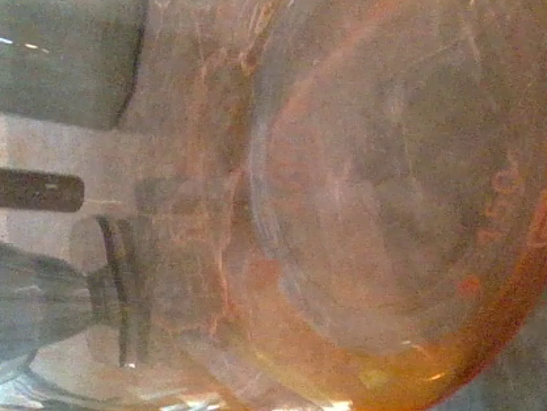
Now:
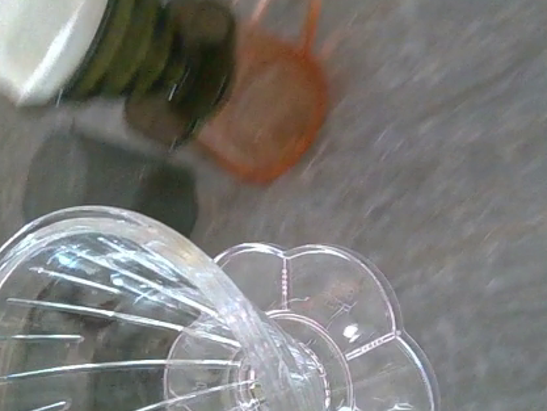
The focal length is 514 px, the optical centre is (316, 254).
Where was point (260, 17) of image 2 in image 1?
out of view
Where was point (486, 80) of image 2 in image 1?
out of view
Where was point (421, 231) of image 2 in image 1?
out of view
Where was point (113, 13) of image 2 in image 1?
out of view
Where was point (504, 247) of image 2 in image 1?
out of view
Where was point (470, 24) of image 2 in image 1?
out of view
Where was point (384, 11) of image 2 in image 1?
out of view
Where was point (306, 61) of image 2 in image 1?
out of view
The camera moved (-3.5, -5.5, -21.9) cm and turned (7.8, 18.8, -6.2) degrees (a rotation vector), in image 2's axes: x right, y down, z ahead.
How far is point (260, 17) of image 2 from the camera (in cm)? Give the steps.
In image 1: out of view, so can't triangulate
Depth ≈ 39.9 cm
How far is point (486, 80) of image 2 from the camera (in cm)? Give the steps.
In image 1: out of view, so can't triangulate
Depth ≈ 29.2 cm
